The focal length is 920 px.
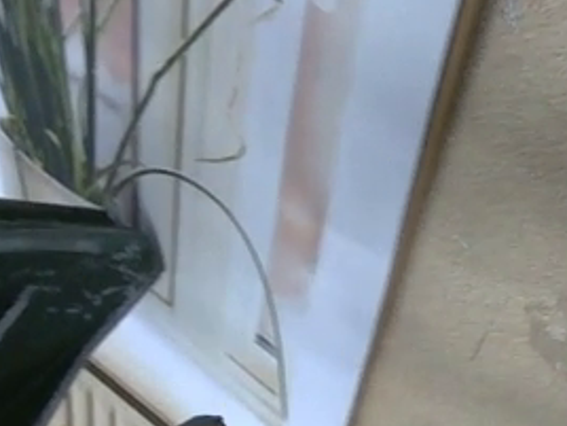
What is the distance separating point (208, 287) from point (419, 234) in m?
0.066

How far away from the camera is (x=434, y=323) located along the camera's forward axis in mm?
176

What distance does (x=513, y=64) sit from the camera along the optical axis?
0.451ft

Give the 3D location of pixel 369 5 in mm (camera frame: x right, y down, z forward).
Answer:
(14, -32, 147)

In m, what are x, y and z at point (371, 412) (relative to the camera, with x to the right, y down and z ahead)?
(0.020, 0.044, 0.204)

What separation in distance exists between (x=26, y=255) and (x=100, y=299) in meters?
0.024

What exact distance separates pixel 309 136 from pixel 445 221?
29 millimetres

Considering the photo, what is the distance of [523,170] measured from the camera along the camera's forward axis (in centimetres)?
14.5

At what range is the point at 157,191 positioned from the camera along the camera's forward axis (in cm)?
21.2

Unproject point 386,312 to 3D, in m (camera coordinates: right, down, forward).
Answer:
(0.021, 0.020, 0.183)

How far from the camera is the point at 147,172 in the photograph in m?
0.211

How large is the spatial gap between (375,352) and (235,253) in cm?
3.7

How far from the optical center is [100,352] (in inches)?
10.72

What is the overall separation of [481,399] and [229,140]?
71 millimetres

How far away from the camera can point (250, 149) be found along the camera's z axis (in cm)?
18.3

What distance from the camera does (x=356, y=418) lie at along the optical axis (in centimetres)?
20.9

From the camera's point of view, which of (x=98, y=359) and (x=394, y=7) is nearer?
(x=394, y=7)

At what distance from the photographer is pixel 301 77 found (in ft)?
0.540

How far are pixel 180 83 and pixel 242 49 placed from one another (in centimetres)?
2.1
